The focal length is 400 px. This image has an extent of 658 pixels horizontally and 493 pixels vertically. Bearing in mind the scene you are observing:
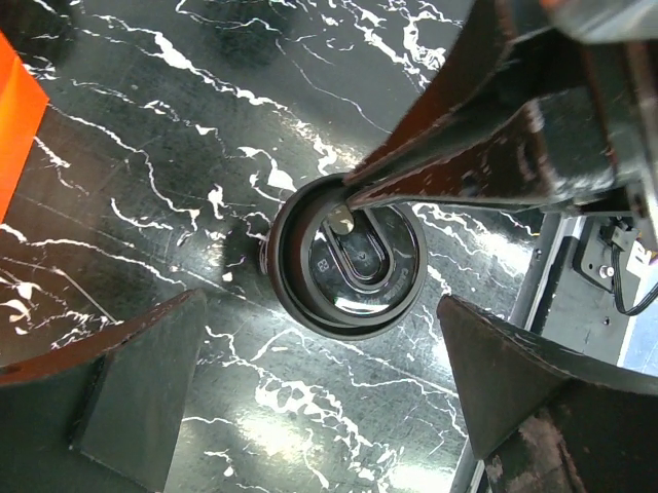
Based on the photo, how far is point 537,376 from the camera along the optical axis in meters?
0.083

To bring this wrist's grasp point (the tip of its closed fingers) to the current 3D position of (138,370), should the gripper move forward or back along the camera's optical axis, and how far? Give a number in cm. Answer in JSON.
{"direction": "back", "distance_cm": 5.5}

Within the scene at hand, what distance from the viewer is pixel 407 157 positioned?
161 millimetres

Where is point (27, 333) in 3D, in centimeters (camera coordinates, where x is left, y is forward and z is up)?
(18.0, 23.5, -4.9)

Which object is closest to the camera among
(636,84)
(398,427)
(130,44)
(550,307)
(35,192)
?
(636,84)

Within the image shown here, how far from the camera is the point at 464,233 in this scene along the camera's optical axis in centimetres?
36.2

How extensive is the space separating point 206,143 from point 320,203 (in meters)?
0.125

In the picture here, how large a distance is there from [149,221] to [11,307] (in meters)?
0.091

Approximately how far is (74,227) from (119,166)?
47 millimetres

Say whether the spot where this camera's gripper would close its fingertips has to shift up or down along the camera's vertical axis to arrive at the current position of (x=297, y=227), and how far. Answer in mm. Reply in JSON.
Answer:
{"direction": "up", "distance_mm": 30}

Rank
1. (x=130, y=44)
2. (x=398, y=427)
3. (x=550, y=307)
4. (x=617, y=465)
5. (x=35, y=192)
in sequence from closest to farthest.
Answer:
(x=617, y=465) → (x=35, y=192) → (x=130, y=44) → (x=398, y=427) → (x=550, y=307)

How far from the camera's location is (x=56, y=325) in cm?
24.1

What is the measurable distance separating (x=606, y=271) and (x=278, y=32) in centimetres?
39.9

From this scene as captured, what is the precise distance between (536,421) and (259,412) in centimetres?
24.0

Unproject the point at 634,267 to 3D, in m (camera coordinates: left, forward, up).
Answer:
(-0.344, 0.448, -0.020)

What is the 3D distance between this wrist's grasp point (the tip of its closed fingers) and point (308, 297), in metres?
0.046

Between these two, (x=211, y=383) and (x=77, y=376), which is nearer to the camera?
(x=77, y=376)

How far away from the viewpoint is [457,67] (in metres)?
0.118

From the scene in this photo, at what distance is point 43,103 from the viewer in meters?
0.236

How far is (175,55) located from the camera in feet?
0.882

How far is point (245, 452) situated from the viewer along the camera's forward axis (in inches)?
11.18

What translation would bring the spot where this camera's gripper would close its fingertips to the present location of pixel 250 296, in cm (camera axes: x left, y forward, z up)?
(5.5, 13.7, -1.4)

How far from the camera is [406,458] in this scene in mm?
336

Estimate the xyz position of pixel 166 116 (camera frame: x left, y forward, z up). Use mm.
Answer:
(110, 267, 90)

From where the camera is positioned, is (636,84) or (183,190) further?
(183,190)

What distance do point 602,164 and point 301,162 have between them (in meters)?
0.237
